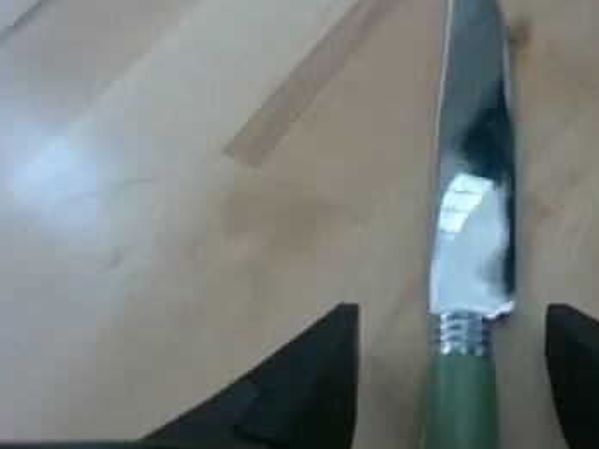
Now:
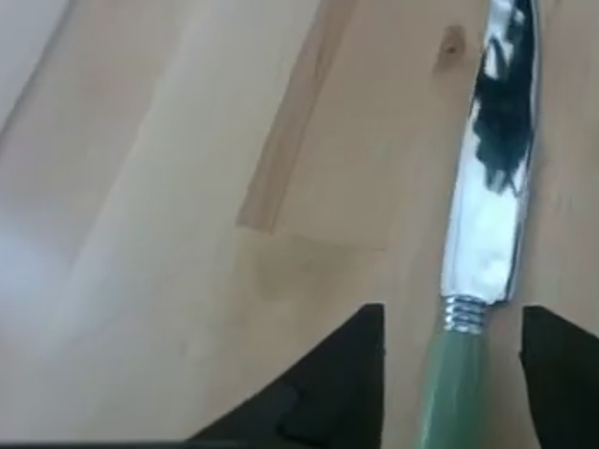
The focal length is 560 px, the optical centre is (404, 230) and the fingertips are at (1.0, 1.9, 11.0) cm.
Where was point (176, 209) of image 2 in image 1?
[169, 120]
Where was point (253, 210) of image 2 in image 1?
[244, 144]
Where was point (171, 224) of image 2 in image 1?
[158, 134]
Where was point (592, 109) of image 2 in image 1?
out of view
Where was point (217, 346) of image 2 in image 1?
[161, 268]
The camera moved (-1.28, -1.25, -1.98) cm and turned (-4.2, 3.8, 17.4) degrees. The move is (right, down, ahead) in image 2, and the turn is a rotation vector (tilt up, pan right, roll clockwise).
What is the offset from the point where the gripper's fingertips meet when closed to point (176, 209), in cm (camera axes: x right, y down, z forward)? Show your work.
Match in image 1: (169, 120)
Lens distortion: small
Corrected for the turn = (169, 120) rotated by (4.2, -3.8, -17.4) degrees = (91, 158)
Disparity in x = 91 - 176 = -85 px
Pixels from centre = 91 - 404 = -313 px
Depth = (focal length · move right - pixels from centre · move ahead) / disparity = (560 · (-1.28) - (-313) · (-1.98)) / (-85) = (-716.8 - 619.74) / (-85) = -1336.54 / (-85) = 15.7 cm
Right of the camera = (x - centre x) · depth / focal length = (176 - 404) · 15.7 / 560 = -6.4 cm
Down from the camera = (y - centre y) · depth / focal length = (209 - 230) · 15.7 / 560 = -0.6 cm
Offset = (right, down, depth) - fingertips = (-6.4, -0.6, 15.7) - (1.0, 1.9, 11.0) = (-7.4, -2.5, 4.7) cm
Would closing now pinch that exact spot? no
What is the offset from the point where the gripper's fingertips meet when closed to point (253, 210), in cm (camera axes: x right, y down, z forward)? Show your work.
Match in image 1: (244, 144)
Lens distortion: small
Corrected for the turn = (244, 144) rotated by (4.2, -3.8, -17.4) degrees = (176, 159)
Disparity in x = 176 - 253 = -77 px
Pixels from centre = 176 - 404 = -228 px
Depth = (focal length · move right - pixels from centre · move ahead) / disparity = (560 · (-1.28) - (-228) · (-1.98)) / (-77) = (-716.8 - 451.44) / (-77) = -1168.24 / (-77) = 15.2 cm
Right of the camera = (x - centre x) · depth / focal length = (253 - 404) · 15.2 / 560 = -4.1 cm
Down from the camera = (y - centre y) · depth / focal length = (210 - 230) · 15.2 / 560 = -0.5 cm
Offset = (right, down, depth) - fingertips = (-4.1, -0.5, 15.2) - (1.0, 1.9, 11.0) = (-5.1, -2.4, 4.2) cm
Would closing now pinch that exact spot? no
